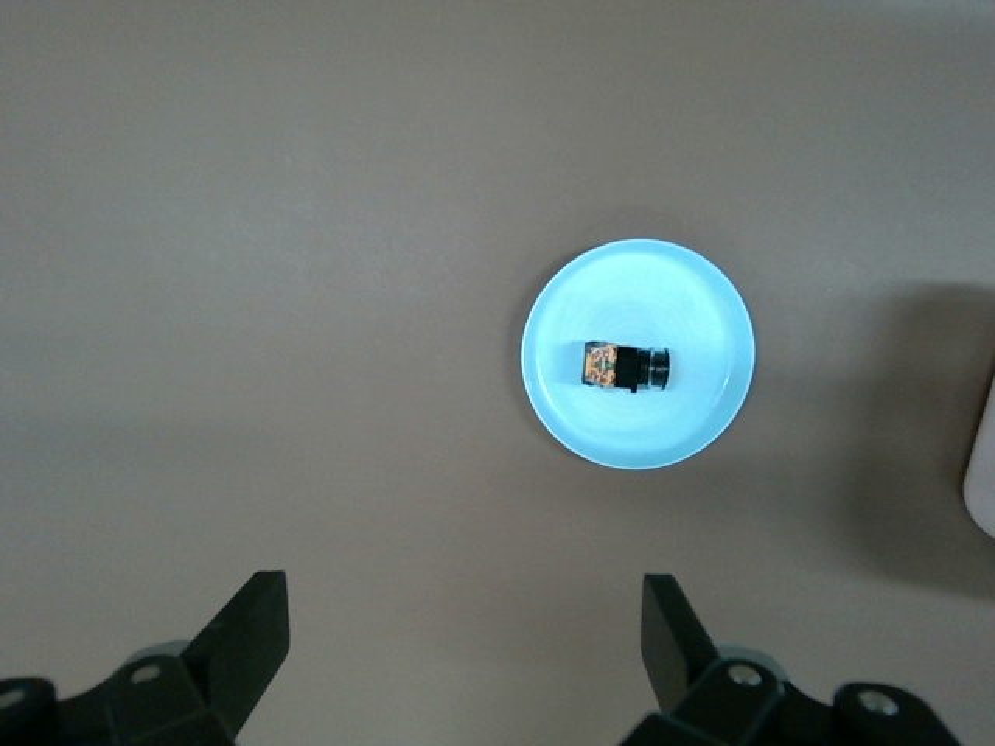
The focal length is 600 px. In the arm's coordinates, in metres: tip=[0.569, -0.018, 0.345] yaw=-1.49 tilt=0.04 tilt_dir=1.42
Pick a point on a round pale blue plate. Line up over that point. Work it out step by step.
Round pale blue plate: at (638, 291)
Where the gripper would land: (506, 420)
Gap right in the image ≈ 0.110 m
Gap up in the image ≈ 0.105 m
Image right, in the arm's axes = (cos(yaw), sin(yaw)) = (cos(-1.49), sin(-1.49)) = (0.081, -0.997)
Image up, in the arm's axes = (-sin(yaw), cos(yaw)) = (0.997, 0.081)
Move = gap right × image right + gap up × image up = 0.110 × (0.081, -0.997) + 0.105 × (0.997, 0.081) = (0.114, -0.101) m
Goal = tip + move = (0.569, -0.018) + (0.114, -0.101) = (0.683, -0.119) m
Distance to move = √(0.114² + (-0.101)²) = 0.152 m
Lined up before moving (within 0.02 m)? 0.152 ≥ 0.02, so no
